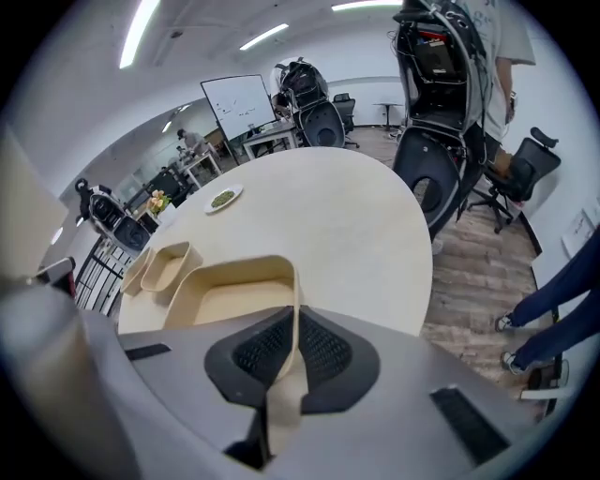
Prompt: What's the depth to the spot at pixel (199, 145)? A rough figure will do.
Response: 283cm

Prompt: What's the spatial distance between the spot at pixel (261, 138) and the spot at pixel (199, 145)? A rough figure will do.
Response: 285cm

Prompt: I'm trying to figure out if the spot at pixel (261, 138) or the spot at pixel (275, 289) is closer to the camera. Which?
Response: the spot at pixel (275, 289)

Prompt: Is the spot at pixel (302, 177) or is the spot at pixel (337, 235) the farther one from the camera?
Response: the spot at pixel (302, 177)

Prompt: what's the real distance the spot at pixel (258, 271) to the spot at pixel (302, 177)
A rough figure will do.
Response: 32cm

